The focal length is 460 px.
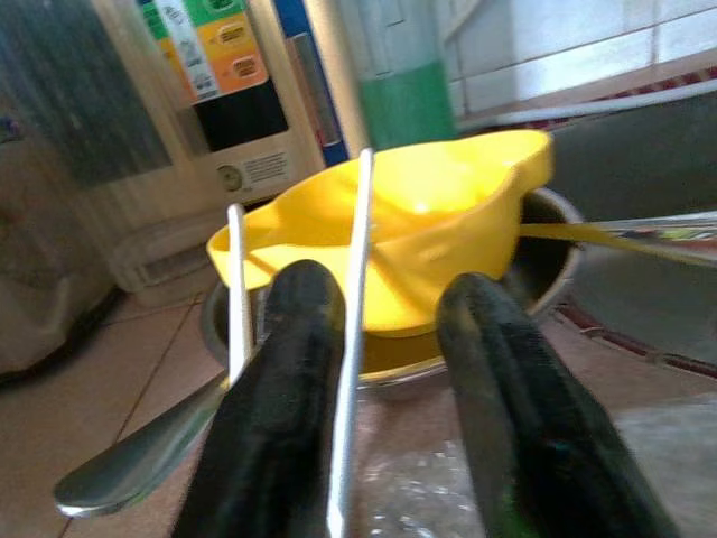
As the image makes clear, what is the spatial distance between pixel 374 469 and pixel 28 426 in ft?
0.588

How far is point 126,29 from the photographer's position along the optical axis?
24.7 centimetres

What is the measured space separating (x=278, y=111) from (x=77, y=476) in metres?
0.251

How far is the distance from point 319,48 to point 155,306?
0.191 metres

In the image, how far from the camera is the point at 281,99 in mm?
296

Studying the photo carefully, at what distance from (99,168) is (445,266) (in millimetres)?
212

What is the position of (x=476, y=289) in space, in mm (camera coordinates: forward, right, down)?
(92, 23, 4)

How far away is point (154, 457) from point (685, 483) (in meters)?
0.124

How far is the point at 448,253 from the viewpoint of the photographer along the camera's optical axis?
151 mm

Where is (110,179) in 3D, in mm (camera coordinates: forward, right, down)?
(259, -145, -51)

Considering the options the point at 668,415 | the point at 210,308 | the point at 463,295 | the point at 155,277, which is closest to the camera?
the point at 463,295

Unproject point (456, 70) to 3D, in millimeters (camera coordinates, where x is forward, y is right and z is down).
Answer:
(460, 94, -202)

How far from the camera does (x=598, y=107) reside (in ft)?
1.296

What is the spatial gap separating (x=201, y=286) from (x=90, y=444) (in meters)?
0.115

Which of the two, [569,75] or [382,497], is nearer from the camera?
[382,497]

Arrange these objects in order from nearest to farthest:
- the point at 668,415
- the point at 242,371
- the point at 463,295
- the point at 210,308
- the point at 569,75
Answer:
the point at 242,371 → the point at 463,295 → the point at 668,415 → the point at 210,308 → the point at 569,75

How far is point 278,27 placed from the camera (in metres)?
0.276

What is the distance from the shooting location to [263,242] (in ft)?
0.674

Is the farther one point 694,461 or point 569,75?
point 569,75

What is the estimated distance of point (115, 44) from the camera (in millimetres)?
248

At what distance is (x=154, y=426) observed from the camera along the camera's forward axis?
0.396ft

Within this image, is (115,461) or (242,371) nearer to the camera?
(242,371)

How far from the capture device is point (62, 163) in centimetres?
24.4
